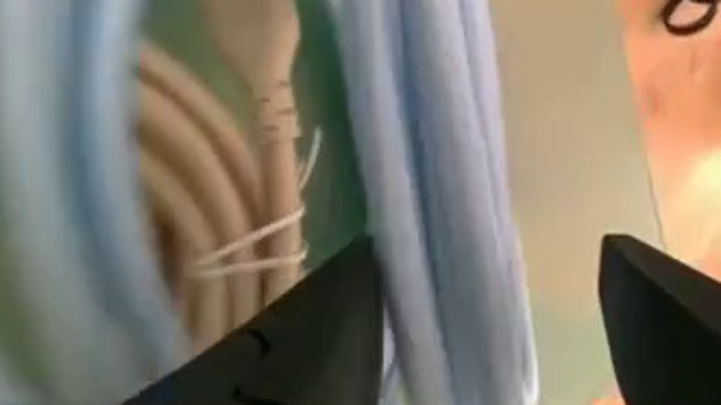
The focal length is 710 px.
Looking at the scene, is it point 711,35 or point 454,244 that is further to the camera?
point 711,35

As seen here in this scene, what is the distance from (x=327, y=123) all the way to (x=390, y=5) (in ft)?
0.317

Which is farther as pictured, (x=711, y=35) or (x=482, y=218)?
(x=711, y=35)

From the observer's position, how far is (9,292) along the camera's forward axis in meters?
0.149

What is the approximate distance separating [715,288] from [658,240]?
0.280 m

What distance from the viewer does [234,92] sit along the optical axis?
166mm

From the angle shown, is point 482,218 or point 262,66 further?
point 262,66

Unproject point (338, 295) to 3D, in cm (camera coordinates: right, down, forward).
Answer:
(-0.2, 1.1, 8.5)

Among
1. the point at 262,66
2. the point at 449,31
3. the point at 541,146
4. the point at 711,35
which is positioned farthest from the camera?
the point at 711,35

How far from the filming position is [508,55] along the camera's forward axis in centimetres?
25.7

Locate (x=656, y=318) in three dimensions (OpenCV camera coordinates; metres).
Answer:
(0.036, 0.014, 0.083)

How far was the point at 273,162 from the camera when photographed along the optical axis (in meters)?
0.155

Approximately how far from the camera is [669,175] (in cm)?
34.5

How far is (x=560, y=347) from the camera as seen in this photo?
0.291 m

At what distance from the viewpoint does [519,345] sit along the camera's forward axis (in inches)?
4.34

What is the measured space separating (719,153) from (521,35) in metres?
0.191

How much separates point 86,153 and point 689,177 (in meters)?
0.327

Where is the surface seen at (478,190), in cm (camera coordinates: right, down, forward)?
(1.7, -0.2, 10.3)

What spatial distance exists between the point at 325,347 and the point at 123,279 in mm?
60

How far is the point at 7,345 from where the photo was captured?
0.484ft

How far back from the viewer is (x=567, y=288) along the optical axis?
29.1cm

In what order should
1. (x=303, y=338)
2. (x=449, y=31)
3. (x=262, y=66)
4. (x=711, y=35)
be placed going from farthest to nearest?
(x=711, y=35)
(x=262, y=66)
(x=449, y=31)
(x=303, y=338)
